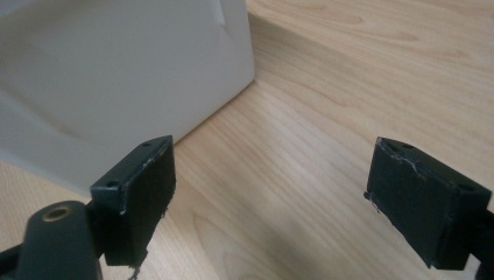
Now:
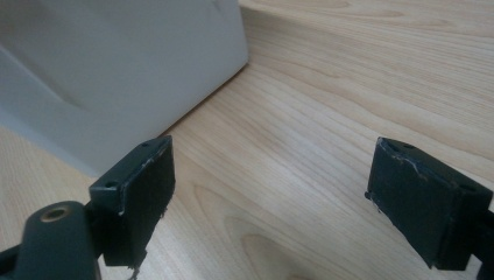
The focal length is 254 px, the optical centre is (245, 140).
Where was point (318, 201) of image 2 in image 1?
[318, 244]
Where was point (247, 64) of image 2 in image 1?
[253, 81]
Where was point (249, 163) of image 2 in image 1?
[251, 196]
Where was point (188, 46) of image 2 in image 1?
[193, 69]
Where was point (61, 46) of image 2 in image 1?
[58, 80]
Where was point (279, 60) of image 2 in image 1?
[286, 78]
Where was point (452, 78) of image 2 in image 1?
[463, 119]
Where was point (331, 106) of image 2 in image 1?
[337, 139]
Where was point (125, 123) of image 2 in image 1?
[124, 147]
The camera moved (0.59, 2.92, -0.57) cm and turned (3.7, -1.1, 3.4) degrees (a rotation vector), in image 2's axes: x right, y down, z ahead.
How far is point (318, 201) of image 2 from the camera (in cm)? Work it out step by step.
Match in image 1: (318, 244)
Lens distortion: small
Corrected for the turn = (318, 244) rotated by (-3.7, 1.1, -3.4) degrees = (332, 260)
Shift in y = 260 - 201 = 59 px
Pixels from centre = 260 - 140 = 120 px
Depth = (focal length * move down - pixels from centre * move ahead) / shift = (254 * 2.92 - 120 * (-0.57)) / 59 = (741.68 - (-68.4)) / 59 = 810.08 / 59 = 13.7 cm
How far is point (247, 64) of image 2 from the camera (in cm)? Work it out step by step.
Match in image 1: (253, 81)
Lens distortion: small
Corrected for the turn = (253, 81) rotated by (-3.7, 1.1, -3.4) degrees = (255, 98)
Shift in y = 98 - 64 = 34 px
Pixels from centre = 98 - 140 = -42 px
Depth = (focal length * move down - pixels from centre * move ahead) / shift = (254 * 2.92 - (-42) * (-0.57)) / 34 = (741.68 - 23.94) / 34 = 717.74 / 34 = 21.1 cm
